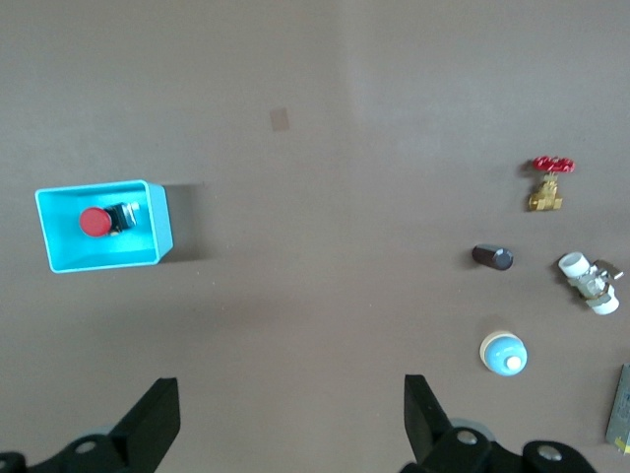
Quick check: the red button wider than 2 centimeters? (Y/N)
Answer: Y
